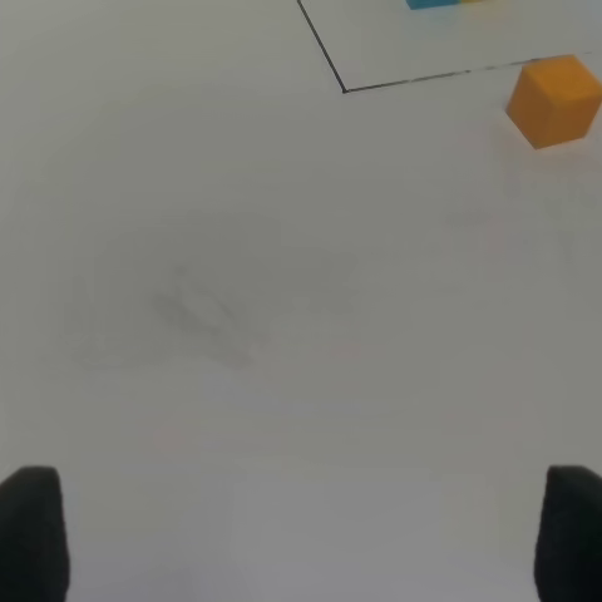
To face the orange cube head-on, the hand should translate 16.5 cm to the right and 0.9 cm up.
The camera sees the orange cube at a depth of 47.1 cm.
